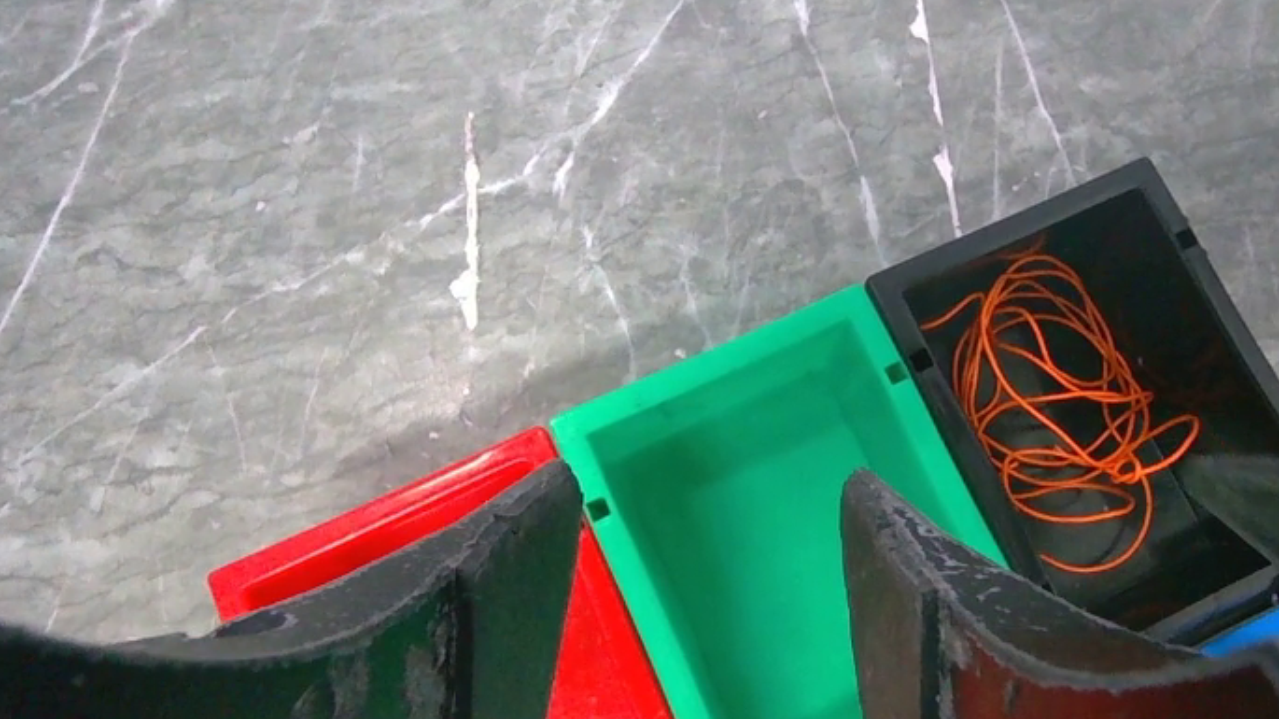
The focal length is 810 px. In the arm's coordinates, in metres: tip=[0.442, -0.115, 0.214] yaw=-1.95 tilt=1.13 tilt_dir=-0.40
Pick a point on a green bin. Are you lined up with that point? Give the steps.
Green bin: pixel (717, 363)
Where the gripper would land if lowered vertically: (707, 539)
Offset right in the image: about 0.003 m
Offset up in the image: about 0.055 m
Image right, in the arm's axes = (cos(yaw), sin(yaw)) = (cos(-1.95), sin(-1.95)) = (-0.370, -0.929)
Image up, in the arm's axes = (-sin(yaw), cos(yaw)) = (0.929, -0.370)
Move = offset right * image right + offset up * image up = 0.003 * (-0.370, -0.929) + 0.055 * (0.929, -0.370) = (0.050, -0.023) m
Target = tip + move = (0.442, -0.115) + (0.050, -0.023) = (0.492, -0.138) m
Distance to move = sqrt(0.050^2 + (-0.023)^2) = 0.055 m
Lined up (within 0.02 m)? 0.055 >= 0.02, so no
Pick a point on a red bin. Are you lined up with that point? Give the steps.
Red bin: pixel (381, 521)
Where the gripper would land if lowered vertically: (707, 539)
Offset right in the image: about -0.106 m
Offset up in the image: about 0.000 m
Image right, in the arm's axes = (cos(yaw), sin(yaw)) = (cos(-1.95), sin(-1.95)) = (-0.370, -0.929)
Image up, in the arm's axes = (-sin(yaw), cos(yaw)) = (0.929, -0.370)
Move = offset right * image right + offset up * image up = -0.106 * (-0.370, -0.929) + 0.000 * (0.929, -0.370) = (0.039, 0.098) m
Target = tip + move = (0.442, -0.115) + (0.039, 0.098) = (0.481, -0.017) m
Distance to move = sqrt(0.039^2 + 0.098^2) = 0.105 m
Lined up (within 0.02 m)? 0.105 >= 0.02, so no
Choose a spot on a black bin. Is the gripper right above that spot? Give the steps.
Black bin: pixel (1238, 335)
Where the gripper would land if lowered vertically: (707, 539)
Offset right in the image: about 0.189 m
Offset up in the image: about 0.070 m
Image right, in the arm's axes = (cos(yaw), sin(yaw)) = (cos(-1.95), sin(-1.95)) = (-0.370, -0.929)
Image up, in the arm's axes = (-sin(yaw), cos(yaw)) = (0.929, -0.370)
Move = offset right * image right + offset up * image up = 0.189 * (-0.370, -0.929) + 0.070 * (0.929, -0.370) = (-0.005, -0.201) m
Target = tip + move = (0.442, -0.115) + (-0.005, -0.201) = (0.437, -0.316) m
Distance to move = sqrt((-0.005)^2 + (-0.201)^2) = 0.201 m
Lined up (within 0.02 m)? 0.201 >= 0.02, so no
